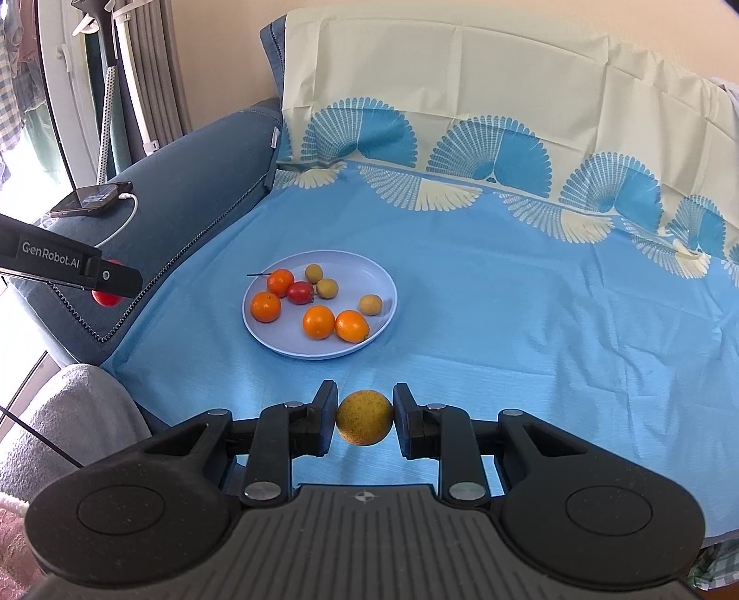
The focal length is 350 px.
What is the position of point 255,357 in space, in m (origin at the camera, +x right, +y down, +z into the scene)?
(-0.130, 0.065, 0.381)

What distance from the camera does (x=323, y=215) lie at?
613 millimetres

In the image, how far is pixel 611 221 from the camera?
23.42 inches

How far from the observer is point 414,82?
2.004 feet

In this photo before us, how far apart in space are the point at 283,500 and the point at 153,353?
412 mm

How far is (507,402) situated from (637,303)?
0.33m

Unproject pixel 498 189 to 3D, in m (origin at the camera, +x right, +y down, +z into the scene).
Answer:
(0.271, -0.235, 0.673)

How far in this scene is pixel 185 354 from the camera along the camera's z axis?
379 millimetres

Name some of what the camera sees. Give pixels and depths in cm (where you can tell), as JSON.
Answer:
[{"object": "grey cushion", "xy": [68, 416]}, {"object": "plate", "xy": [384, 279], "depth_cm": 46.2}, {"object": "yellow-green round fruit", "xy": [365, 418], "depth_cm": 12.2}, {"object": "tomato", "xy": [106, 299]}]

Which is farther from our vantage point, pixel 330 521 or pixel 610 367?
pixel 610 367

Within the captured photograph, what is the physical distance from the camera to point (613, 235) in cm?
57.4

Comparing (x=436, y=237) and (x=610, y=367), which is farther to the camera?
(x=436, y=237)

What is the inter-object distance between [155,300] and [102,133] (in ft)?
1.94

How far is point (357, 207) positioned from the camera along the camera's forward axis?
628 mm

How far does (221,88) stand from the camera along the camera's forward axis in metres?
0.88

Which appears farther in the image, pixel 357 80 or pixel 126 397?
pixel 357 80

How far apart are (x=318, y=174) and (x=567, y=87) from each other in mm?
576

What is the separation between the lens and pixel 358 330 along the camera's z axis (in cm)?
38.9
